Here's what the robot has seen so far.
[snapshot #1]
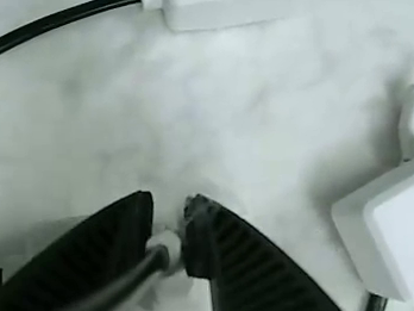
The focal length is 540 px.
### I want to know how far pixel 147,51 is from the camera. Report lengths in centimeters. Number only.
18.9

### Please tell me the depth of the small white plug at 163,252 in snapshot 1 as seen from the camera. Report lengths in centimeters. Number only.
12.2

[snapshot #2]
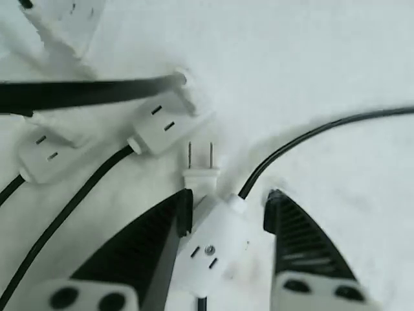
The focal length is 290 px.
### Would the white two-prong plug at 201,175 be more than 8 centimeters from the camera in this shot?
Yes

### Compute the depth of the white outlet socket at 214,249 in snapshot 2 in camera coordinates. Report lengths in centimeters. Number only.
16.1

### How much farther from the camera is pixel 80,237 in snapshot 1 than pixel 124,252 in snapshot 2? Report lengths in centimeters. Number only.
2.2

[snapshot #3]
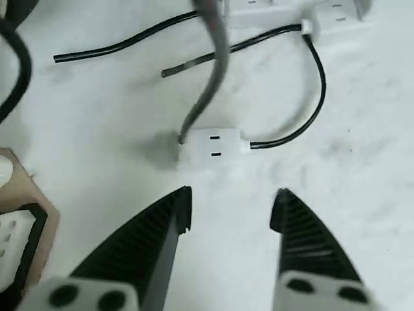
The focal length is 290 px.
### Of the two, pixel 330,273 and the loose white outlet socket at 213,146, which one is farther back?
loose white outlet socket at 213,146

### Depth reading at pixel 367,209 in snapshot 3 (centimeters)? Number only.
21.7

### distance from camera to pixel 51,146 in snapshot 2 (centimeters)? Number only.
16.9

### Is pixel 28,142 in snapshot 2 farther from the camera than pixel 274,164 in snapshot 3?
No

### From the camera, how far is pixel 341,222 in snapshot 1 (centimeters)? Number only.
16.0

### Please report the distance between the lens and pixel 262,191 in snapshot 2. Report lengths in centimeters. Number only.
18.2

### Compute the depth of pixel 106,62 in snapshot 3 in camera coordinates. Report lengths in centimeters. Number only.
23.4

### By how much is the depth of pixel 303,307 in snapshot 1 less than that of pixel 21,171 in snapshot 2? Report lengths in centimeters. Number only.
7.7

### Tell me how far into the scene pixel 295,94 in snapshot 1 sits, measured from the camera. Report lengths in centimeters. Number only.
18.7

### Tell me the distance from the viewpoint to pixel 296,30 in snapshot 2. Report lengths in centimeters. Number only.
18.8

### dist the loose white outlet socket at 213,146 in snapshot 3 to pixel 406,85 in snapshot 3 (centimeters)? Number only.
16.1

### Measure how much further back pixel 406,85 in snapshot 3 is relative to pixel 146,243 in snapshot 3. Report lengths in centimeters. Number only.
13.7

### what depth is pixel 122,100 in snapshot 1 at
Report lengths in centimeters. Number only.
18.1

